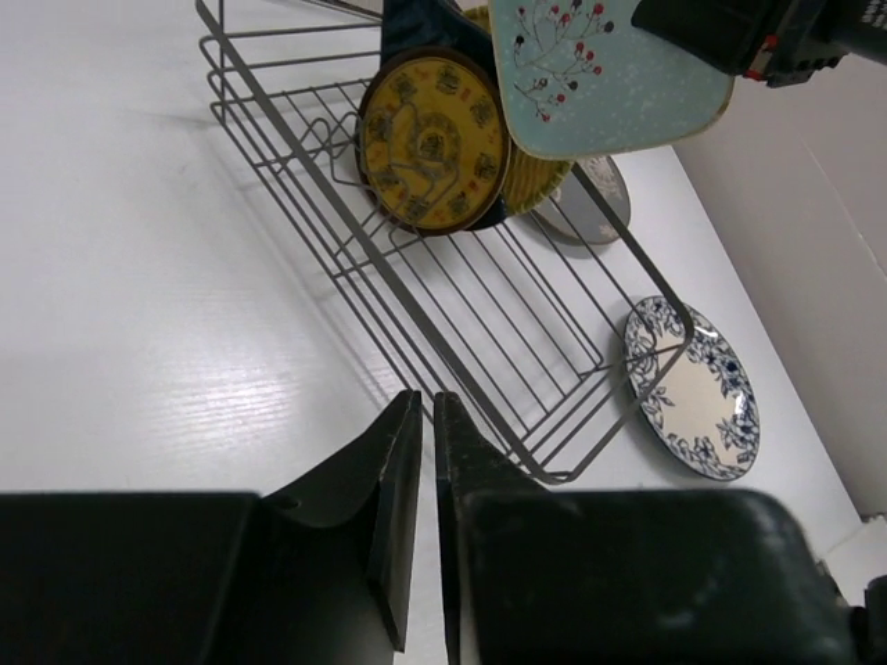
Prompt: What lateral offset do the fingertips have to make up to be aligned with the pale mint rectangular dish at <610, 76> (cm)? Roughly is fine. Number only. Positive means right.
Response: 10

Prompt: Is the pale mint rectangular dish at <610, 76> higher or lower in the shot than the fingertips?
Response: higher

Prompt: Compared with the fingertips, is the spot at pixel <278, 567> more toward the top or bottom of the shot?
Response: bottom

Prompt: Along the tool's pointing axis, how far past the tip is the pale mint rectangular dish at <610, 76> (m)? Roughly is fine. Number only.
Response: 0.24

